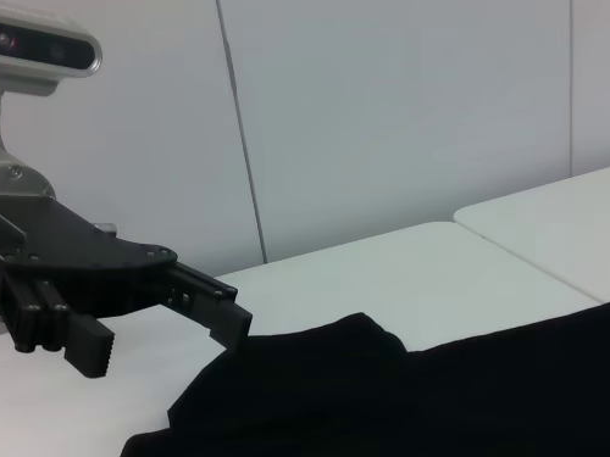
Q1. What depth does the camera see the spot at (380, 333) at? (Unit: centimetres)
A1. 60.4 centimetres

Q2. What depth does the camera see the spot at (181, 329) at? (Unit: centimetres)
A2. 67.6 centimetres

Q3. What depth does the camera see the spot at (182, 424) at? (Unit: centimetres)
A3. 52.3 centimetres

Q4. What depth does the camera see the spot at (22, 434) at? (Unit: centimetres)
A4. 55.7 centimetres

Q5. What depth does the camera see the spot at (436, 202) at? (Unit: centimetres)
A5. 88.0 centimetres

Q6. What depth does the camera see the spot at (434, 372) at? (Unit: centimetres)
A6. 54.2 centimetres

